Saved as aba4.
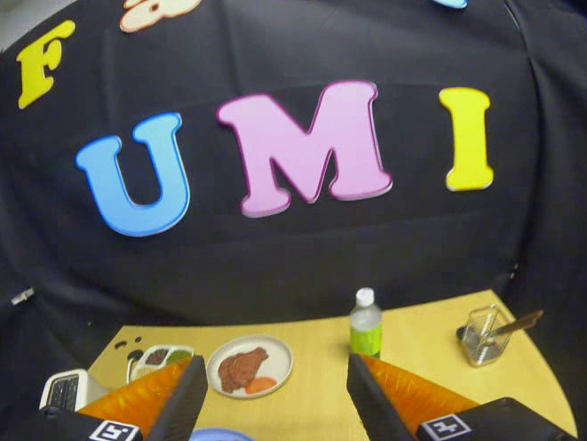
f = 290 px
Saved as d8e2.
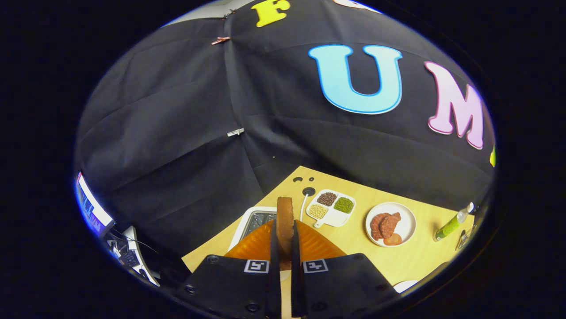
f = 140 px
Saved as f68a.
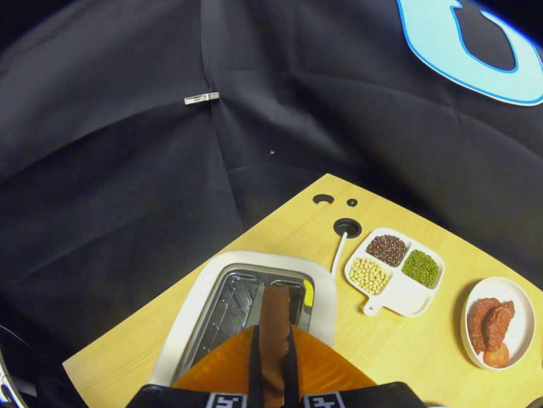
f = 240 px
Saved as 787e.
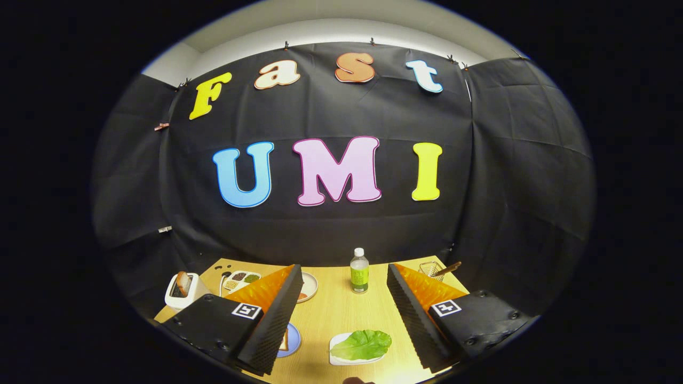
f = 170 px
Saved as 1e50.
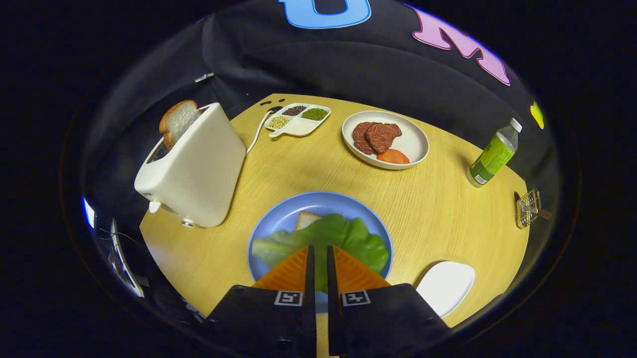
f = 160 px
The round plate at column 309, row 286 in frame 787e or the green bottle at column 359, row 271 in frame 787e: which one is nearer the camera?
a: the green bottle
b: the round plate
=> a: the green bottle
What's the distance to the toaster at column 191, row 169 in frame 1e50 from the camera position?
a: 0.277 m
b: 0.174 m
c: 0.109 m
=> b: 0.174 m
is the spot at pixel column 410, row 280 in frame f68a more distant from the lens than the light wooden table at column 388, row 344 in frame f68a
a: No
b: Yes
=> b: Yes
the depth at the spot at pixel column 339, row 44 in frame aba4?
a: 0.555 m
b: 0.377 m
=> a: 0.555 m
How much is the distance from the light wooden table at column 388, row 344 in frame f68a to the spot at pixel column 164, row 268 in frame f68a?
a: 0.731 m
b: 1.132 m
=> a: 0.731 m
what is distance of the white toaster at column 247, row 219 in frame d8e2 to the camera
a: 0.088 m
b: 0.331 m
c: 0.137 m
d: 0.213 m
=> b: 0.331 m
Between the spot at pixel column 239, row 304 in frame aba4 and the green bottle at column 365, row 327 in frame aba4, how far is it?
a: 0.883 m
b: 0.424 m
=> b: 0.424 m
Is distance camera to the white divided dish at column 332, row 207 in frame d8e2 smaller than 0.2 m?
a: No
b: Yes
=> a: No
